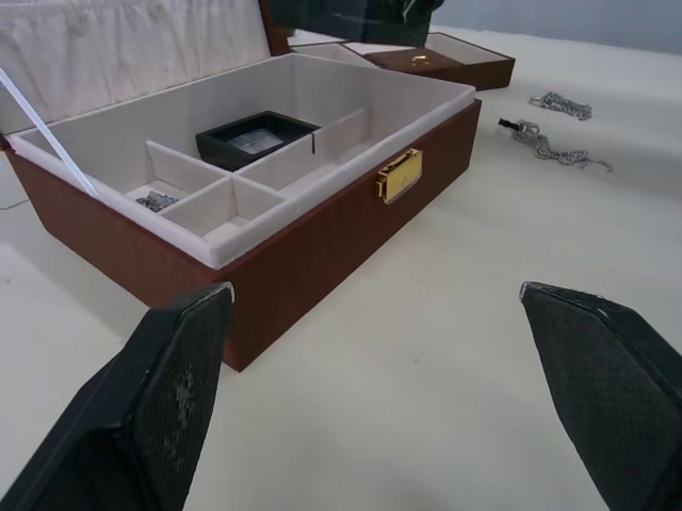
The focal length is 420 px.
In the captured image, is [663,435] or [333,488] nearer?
[663,435]

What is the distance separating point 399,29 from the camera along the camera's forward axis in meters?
0.224

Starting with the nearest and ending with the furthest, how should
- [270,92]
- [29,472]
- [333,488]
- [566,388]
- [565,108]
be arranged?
[29,472] → [566,388] → [333,488] → [270,92] → [565,108]

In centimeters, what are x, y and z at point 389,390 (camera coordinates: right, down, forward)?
(1.9, 5.3, 16.2)

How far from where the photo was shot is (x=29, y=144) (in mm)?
206

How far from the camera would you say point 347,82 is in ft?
1.072

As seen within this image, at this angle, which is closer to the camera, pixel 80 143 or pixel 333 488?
pixel 333 488

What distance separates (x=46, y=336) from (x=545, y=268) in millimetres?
241

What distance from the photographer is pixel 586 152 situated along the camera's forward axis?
31.8cm

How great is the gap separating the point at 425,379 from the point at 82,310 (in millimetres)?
160

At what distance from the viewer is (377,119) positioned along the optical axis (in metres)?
0.324

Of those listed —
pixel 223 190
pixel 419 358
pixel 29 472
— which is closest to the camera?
pixel 29 472

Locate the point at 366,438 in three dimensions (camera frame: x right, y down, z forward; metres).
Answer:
(0.009, 0.065, 0.146)

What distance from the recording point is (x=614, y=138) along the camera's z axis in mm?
349

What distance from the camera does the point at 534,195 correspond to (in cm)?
27.8

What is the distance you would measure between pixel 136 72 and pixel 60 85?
49 millimetres

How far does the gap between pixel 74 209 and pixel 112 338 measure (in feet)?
0.208

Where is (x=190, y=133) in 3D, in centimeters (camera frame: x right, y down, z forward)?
(-10.5, -8.3, 29.4)

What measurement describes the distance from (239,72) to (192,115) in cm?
5.1

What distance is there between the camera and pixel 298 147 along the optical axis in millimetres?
273

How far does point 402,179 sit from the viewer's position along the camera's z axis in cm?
20.9

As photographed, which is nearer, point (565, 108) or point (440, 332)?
point (440, 332)

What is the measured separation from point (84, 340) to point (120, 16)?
20.3 cm
